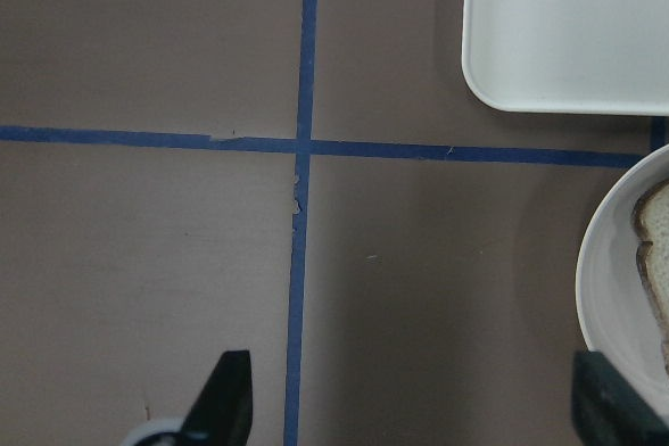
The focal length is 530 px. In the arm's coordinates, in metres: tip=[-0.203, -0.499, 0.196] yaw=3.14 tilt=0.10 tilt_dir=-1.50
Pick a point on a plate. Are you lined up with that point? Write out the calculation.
Plate: pixel (618, 323)
Going straight down, the gripper lands at: (390, 255)
Error right in the picture ≈ 0.153 m
Error up in the picture ≈ -0.049 m
Picture right, in the arm's axes = (cos(yaw), sin(yaw)) = (cos(3.14), sin(3.14)) = (-1.000, 0.002)
Picture up, in the arm's axes = (-sin(yaw), cos(yaw)) = (-0.002, -1.000)
Move = error right × picture right + error up × picture up = 0.153 × (-1.000, 0.002) + (-0.049) × (-0.002, -1.000) = (-0.153, 0.049) m
Target = tip + move = (-0.203, -0.499) + (-0.153, 0.049) = (-0.356, -0.450) m
Distance to move = √((-0.153)² + 0.049²) = 0.161 m
Lined up (within 0.02 m)? 0.161 ≥ 0.02, so no
